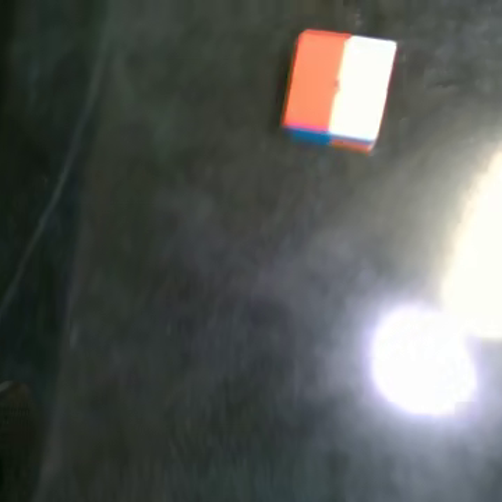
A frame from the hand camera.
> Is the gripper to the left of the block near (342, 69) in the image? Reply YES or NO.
YES
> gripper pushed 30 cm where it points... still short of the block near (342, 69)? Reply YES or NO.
NO
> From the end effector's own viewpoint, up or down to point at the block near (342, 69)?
Up
